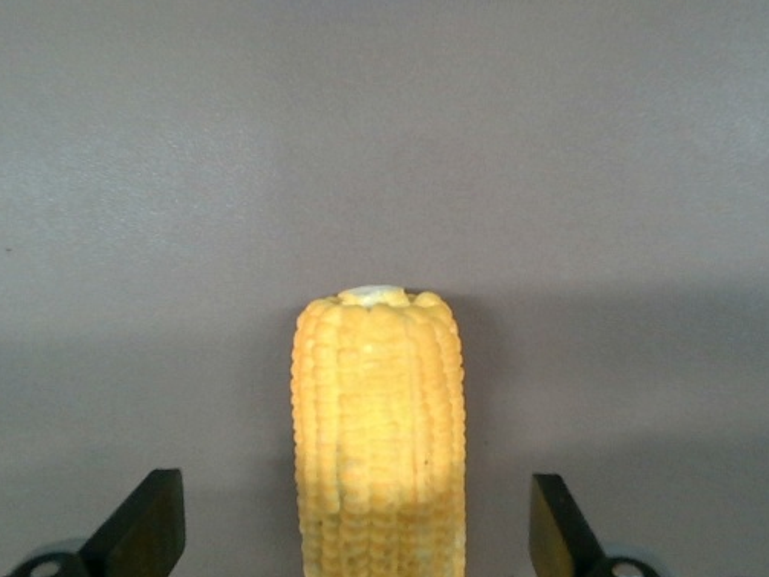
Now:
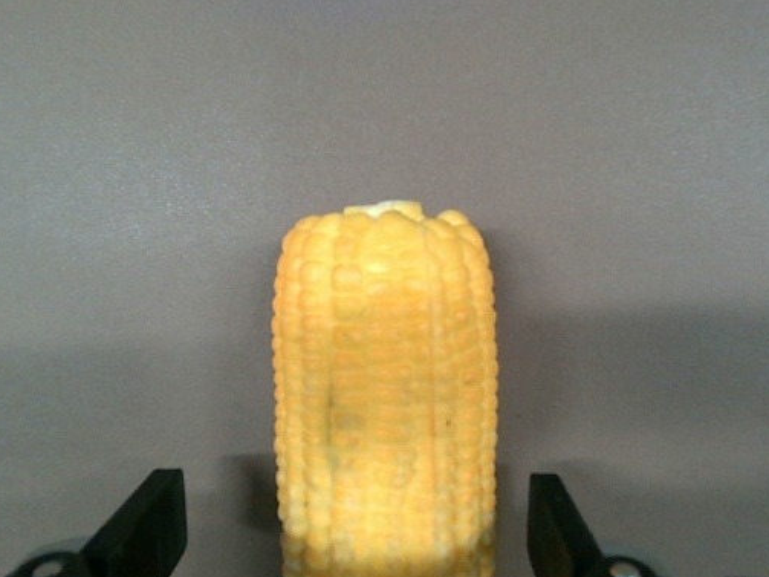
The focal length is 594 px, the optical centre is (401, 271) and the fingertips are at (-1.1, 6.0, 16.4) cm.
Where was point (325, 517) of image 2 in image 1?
[335, 533]
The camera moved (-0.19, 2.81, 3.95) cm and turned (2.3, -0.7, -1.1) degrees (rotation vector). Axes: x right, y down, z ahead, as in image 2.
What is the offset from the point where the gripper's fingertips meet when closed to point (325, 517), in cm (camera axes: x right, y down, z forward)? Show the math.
Same point in image 1: (335, 533)
Lens distortion: small
Without the rotation = (335, 533) rotated by (-2.3, 0.7, 1.1) degrees = (336, 560)
Shift in y = 560 − 517 = 43 px
Pixels from centre = 560 − 271 = 289 px
Depth = (focal length × move down − pixels from centre × move ahead) ÷ shift = (594 × 2.81 − 289 × 3.95) ÷ 43 = (1669.14 − 1141.55) ÷ 43 = 527.59 ÷ 43 = 12.3 cm
Right of the camera = (x − centre x) × depth ÷ focal length = (325 − 401) × 12.3 ÷ 594 = -1.6 cm
Down from the camera = (y − centre y) × depth ÷ focal length = (517 − 271) × 12.3 ÷ 594 = 5.1 cm
Offset = (right, down, depth) − fingertips = (-1.6, 5.1, 12.3) − (-1.1, 6.0, 16.4) = (-0.5, -0.9, -4.1) cm
Would the fingertips close on that exact spot? maybe
